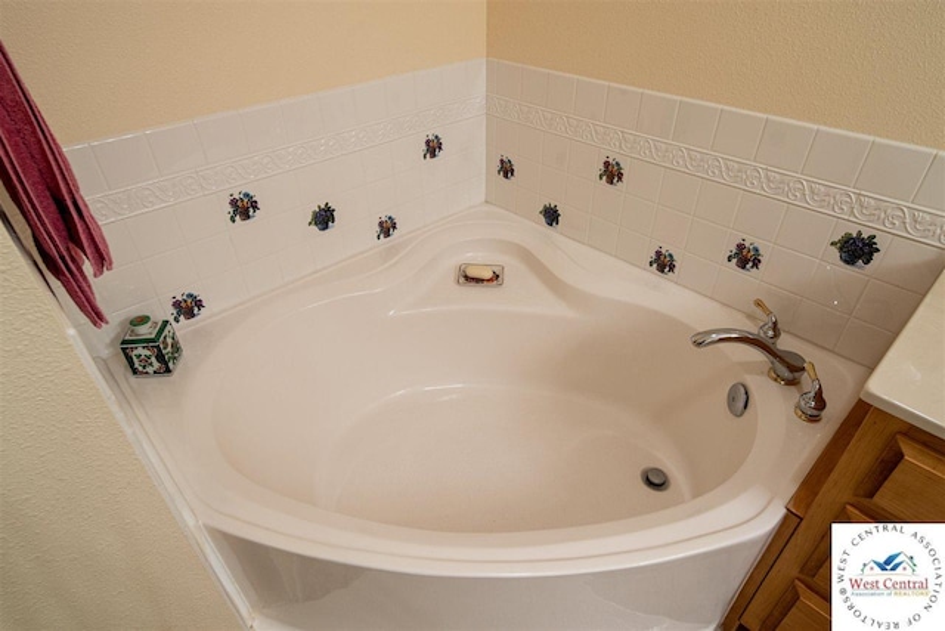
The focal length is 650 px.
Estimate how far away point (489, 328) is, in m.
1.689
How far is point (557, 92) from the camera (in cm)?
155.2
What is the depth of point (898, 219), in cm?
114.3
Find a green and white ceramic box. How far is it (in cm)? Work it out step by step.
Position in the image: (151, 348)
Edges: (130, 321), (170, 373)
Size in pixels = sqrt((170 - 130)**2 + (373 - 321)**2) = 66 px
Actual size ~ 12.9 cm
Depth = focal length * actual size / size in pixels = 650 * 12.9 / 66 = 127.0 cm
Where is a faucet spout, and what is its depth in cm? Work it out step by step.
Position in the image: (774, 355)
Edges: (699, 331), (803, 371)
Size in pixels = sqrt((803 - 699)**2 + (371 - 331)**2) = 111 px
Actual size ~ 21.7 cm
Depth = focal length * actual size / size in pixels = 650 * 21.7 / 111 = 127.1 cm
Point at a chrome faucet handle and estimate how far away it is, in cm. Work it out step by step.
Position in the image: (811, 398)
Edges: (809, 421), (812, 364)
Size in pixels = sqrt((812 - 809)**2 + (421 - 364)**2) = 57 px
Actual size ~ 10.6 cm
Depth = focal length * actual size / size in pixels = 650 * 10.6 / 57 = 120.9 cm
